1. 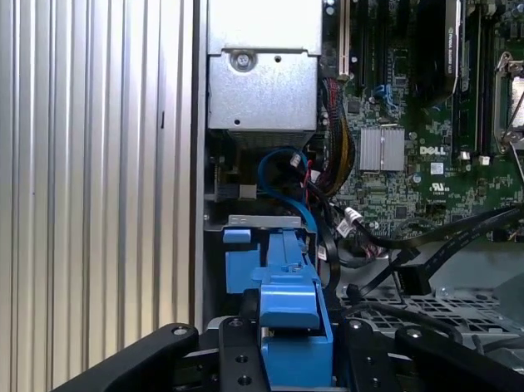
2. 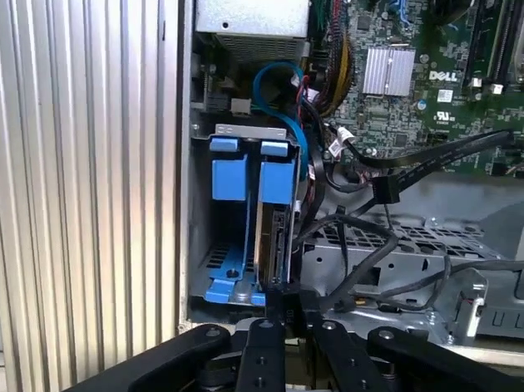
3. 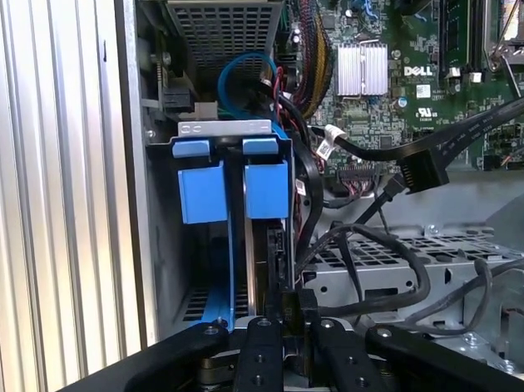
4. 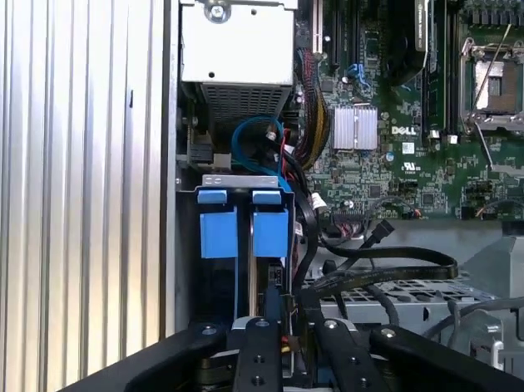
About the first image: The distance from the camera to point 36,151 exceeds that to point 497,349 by 0.136 m.
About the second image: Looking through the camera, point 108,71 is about 0.352 m away.
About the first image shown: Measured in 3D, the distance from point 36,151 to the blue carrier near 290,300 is 0.365 m.
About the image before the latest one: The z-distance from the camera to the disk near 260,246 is 0.166 m.
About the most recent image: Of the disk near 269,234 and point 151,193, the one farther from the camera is point 151,193.
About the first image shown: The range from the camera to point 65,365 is 0.355 m.
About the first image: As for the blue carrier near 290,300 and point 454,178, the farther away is point 454,178.
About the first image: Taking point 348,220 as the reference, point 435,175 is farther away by 0.079 m.
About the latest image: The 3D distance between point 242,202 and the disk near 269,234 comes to 0.025 m.
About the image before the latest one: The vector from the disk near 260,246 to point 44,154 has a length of 0.246 m.
